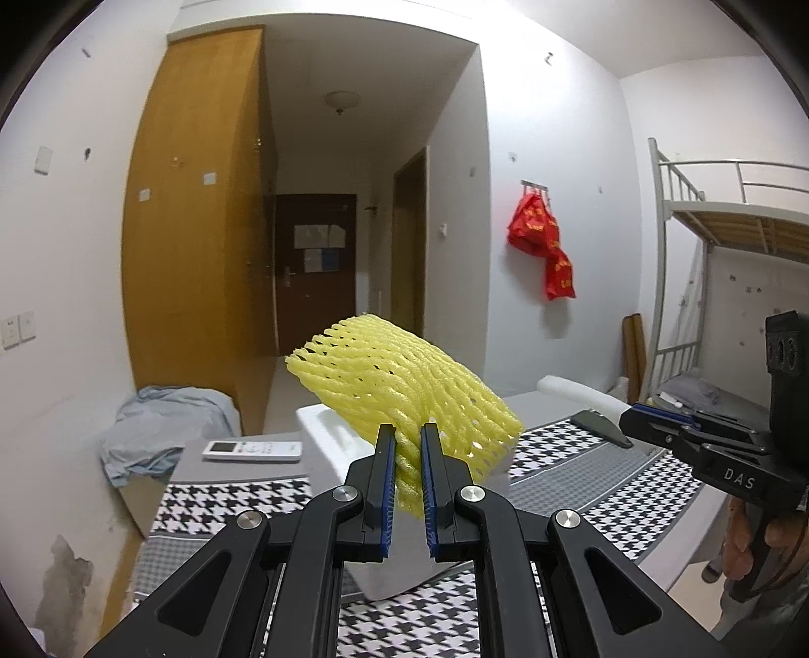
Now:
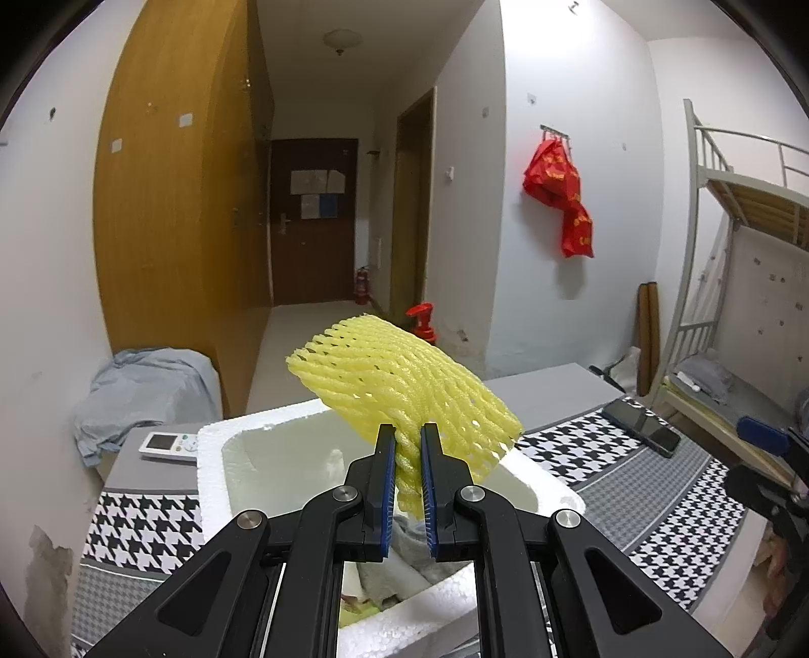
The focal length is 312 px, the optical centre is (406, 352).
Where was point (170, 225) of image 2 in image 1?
[196, 275]
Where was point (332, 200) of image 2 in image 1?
[334, 254]
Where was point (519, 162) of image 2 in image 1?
[503, 217]
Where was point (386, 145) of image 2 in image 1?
[383, 201]
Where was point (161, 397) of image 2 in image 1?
[189, 429]
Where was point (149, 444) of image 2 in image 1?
[212, 448]
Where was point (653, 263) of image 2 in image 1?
[635, 297]
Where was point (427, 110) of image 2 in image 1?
[420, 168]
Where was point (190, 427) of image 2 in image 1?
[244, 438]
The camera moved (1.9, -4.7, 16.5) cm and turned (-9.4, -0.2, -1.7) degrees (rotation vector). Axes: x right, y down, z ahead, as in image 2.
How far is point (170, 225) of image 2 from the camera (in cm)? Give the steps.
Match in image 1: (196, 275)
Lens distortion: too large to triangulate
Depth: about 90.6 cm
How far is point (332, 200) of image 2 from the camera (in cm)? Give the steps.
Match in image 1: (334, 254)
Lens distortion: too large to triangulate
Depth: about 331.7 cm
